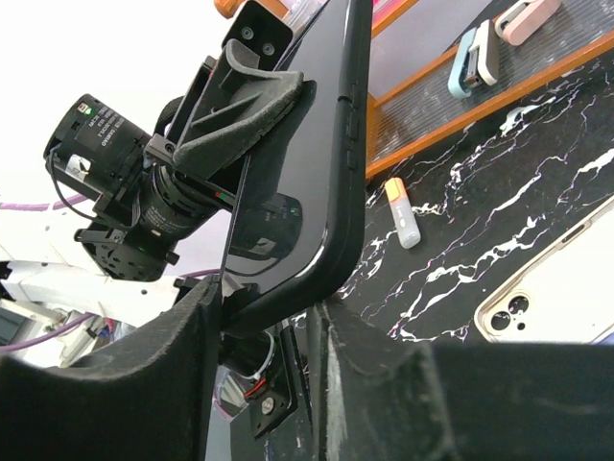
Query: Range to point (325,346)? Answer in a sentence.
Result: Seen from the camera, point (325,346) lies at a depth of 8.4 centimetres.
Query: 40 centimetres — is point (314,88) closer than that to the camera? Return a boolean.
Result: True
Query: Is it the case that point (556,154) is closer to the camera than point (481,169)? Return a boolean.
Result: True
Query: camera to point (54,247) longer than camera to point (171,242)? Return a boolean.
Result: True
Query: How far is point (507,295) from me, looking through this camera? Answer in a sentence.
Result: The depth at point (507,295) is 33.5 centimetres.
